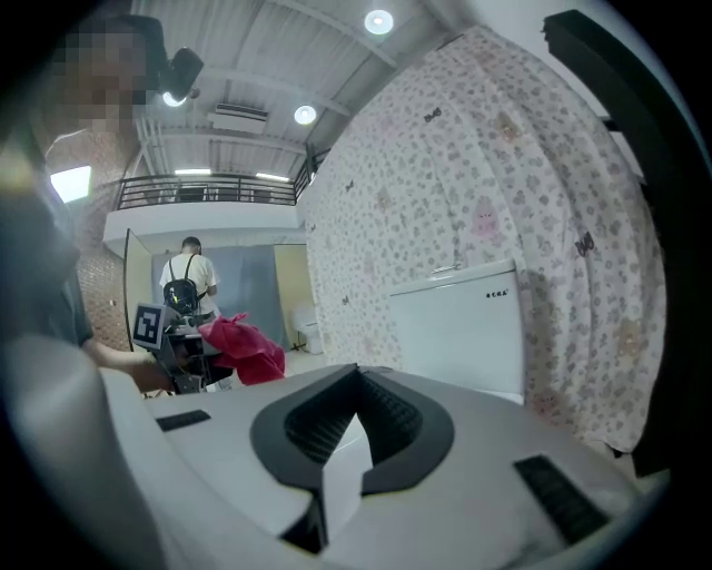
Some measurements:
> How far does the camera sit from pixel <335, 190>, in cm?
I'd estimate 109.0 cm.
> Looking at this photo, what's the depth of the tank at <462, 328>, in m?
Depth: 0.365 m.
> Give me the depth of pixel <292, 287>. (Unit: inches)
Its depth is about 102.6 in.
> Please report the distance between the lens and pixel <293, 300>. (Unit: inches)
101.9 in from the camera.
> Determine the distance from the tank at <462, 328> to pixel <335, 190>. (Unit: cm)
Close to 112.9 cm.
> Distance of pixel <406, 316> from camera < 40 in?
Yes
